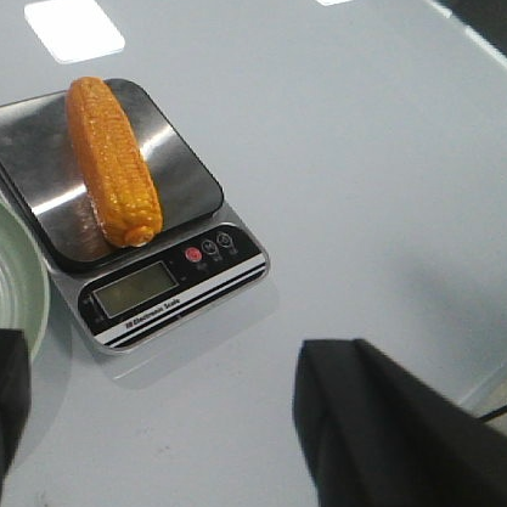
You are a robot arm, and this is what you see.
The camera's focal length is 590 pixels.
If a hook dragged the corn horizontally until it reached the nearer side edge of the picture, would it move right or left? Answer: left
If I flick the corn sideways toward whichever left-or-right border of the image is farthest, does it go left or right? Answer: right
